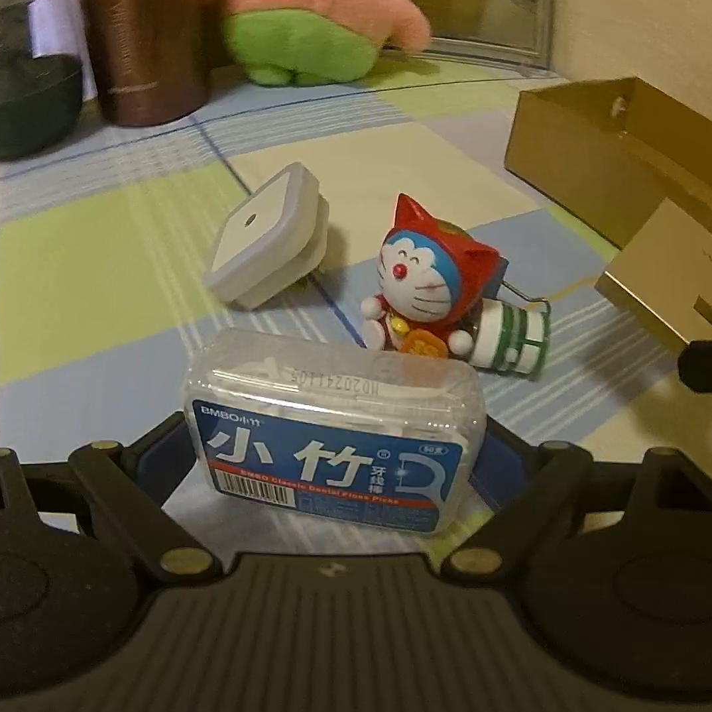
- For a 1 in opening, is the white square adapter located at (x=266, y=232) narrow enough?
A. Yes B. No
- B.
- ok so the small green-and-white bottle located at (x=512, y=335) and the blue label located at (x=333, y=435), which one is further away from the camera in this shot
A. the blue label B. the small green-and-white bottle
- B.
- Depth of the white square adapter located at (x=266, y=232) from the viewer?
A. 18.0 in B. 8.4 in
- B.
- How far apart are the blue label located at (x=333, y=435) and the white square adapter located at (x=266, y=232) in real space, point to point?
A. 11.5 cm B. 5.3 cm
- A.
